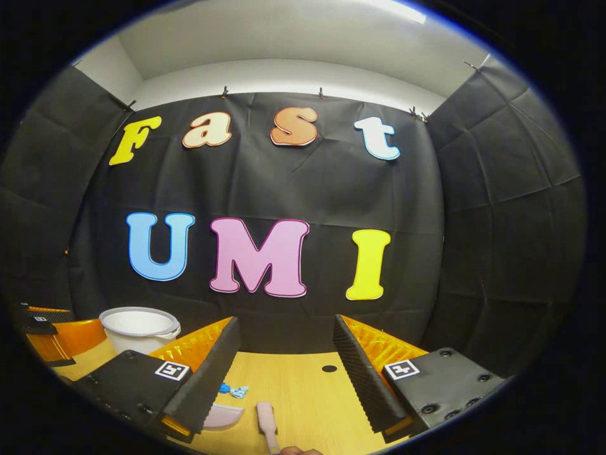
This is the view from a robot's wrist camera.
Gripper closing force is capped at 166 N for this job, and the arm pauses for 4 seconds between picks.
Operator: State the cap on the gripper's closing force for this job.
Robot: The gripper's closing force is capped at 166 N.
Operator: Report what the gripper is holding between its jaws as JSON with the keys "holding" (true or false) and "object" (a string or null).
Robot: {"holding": false, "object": null}
Operator: I need the depth offset of the spot at pixel x=293, y=221 relative to the bin at x=139, y=328, please.
Robot: The spot at pixel x=293, y=221 sits 13.8in further back.
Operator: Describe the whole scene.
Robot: A fisheye view shows an open gripper with black and orange jaws over a light wooden table, with a white bucket to the left and a few small pink and blue items on the table. Behind it, black cloth hangs on the walls, with large colourful letters spelling "Fast UMI".
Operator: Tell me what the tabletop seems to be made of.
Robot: The tabletop seems to be made of light-coloured wood or a wood-look laminate.
